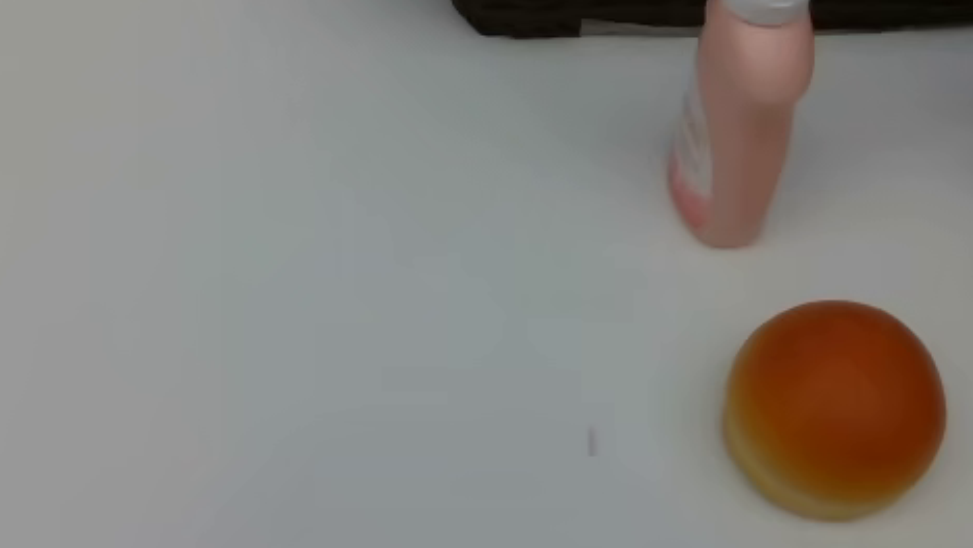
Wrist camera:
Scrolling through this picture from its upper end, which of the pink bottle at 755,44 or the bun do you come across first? The pink bottle.
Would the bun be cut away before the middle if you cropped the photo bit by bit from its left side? No.
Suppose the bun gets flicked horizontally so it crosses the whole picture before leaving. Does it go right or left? Left.
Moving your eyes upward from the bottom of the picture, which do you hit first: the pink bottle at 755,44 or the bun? The bun.
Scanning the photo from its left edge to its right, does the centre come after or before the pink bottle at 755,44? Before.
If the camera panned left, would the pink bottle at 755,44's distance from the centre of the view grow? Yes.
